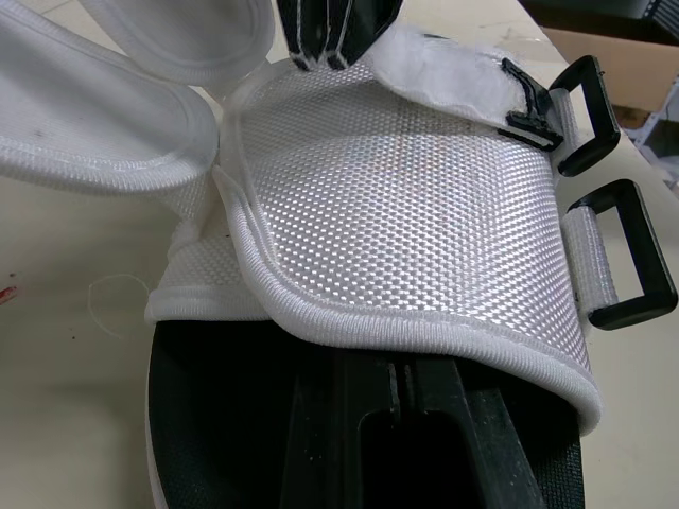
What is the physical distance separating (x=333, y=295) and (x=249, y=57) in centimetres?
7.1

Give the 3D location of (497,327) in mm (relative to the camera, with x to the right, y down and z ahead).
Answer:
(27, 12, 71)

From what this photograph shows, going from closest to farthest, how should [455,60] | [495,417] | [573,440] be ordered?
[495,417], [573,440], [455,60]

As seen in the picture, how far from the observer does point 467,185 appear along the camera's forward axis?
92 mm

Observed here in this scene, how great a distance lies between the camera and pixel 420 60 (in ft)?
0.34

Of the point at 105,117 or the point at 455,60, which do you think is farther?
the point at 455,60

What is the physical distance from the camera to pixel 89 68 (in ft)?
0.29

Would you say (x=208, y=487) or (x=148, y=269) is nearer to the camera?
(x=208, y=487)

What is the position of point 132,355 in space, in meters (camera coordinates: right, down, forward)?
(-0.056, 0.027, 0.111)

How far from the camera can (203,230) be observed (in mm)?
100

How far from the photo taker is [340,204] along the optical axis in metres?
0.09

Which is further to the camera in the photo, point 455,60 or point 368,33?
point 455,60

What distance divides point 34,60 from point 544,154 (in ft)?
0.39

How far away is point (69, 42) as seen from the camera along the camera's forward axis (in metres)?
0.09

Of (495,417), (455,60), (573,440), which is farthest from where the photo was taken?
(455,60)

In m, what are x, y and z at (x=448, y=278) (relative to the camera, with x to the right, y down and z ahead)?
(0.019, 0.004, 0.076)

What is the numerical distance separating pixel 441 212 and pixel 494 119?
35mm

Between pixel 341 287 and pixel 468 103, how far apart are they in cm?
6.1

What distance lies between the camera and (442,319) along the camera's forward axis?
2.71 inches

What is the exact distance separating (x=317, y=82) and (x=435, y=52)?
0.03 meters

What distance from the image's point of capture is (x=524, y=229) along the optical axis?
90 millimetres

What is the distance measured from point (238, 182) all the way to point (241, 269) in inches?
0.95

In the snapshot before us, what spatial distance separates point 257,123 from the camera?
0.10 meters
